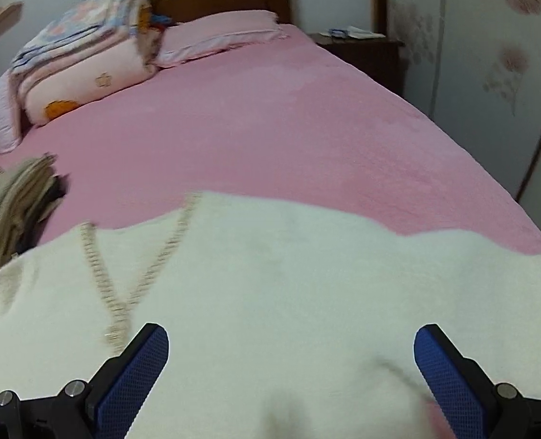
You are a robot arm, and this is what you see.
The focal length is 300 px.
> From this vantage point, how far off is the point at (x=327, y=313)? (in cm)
about 23.4 cm
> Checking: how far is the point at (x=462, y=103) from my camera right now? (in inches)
about 42.6 in
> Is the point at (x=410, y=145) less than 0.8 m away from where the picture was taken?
yes
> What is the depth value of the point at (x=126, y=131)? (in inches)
about 26.5 in
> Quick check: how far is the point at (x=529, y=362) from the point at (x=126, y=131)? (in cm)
about 86.4 cm
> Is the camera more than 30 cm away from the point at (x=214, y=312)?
no
